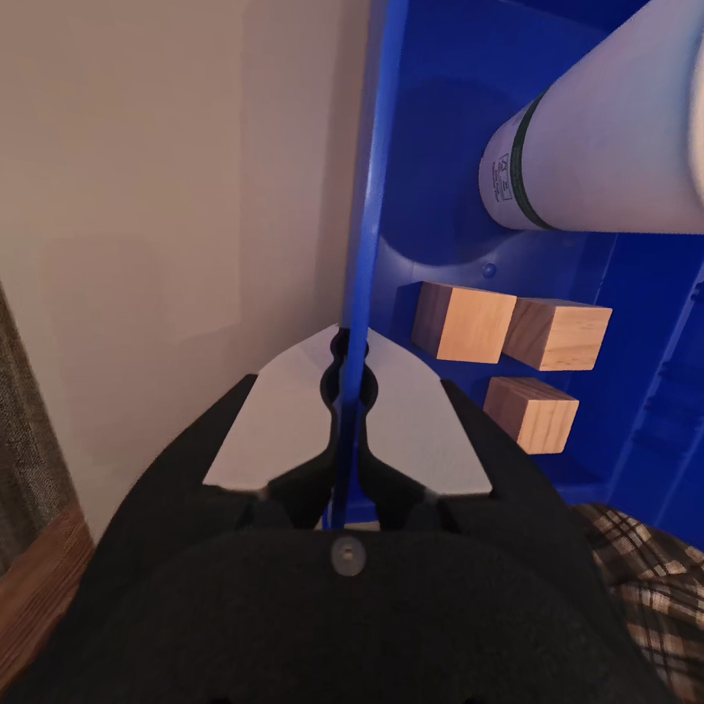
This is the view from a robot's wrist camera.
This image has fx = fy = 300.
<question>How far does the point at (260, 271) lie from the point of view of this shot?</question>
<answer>The depth is 167mm.</answer>
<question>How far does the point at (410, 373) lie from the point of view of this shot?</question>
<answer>The depth is 97mm.</answer>
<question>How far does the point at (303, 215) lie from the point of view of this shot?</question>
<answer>The depth is 164mm.</answer>
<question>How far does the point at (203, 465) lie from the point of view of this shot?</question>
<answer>The depth is 67mm.</answer>
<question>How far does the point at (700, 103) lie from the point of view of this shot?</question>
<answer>The depth is 72mm.</answer>
